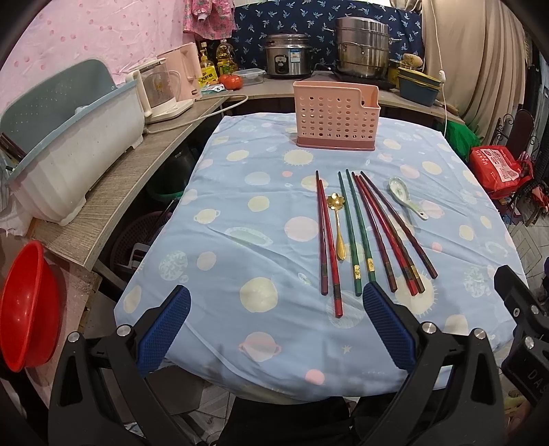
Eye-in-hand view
**Which of pixel (x=366, y=306) and pixel (x=145, y=243) is the camera farther from?
Options: pixel (x=145, y=243) | pixel (x=366, y=306)**
pixel (x=145, y=243)

**depth from camera for pixel (x=420, y=86)
Options: 120.0 cm | 29.3 cm | 59.3 cm**
59.3 cm

**What distance separates pixel (x=101, y=216) from the camera?
Options: 27.5 cm | 5.6 cm | 16.1 cm | 9.5 cm**
27.5 cm

**What distance is pixel (x=381, y=204) from the camera at?
Options: 59.7 cm | 31.8 cm**
31.8 cm

**Tell me the distance between the camera and pixel (x=382, y=311).
Options: 11.9 cm | 8.4 cm | 16.8 cm | 23.8 cm**
8.4 cm

**Roughly how far is pixel (x=145, y=243) from pixel (x=382, y=311) in the actual scene?
Options: 70.8 cm | 36.4 cm**
70.8 cm

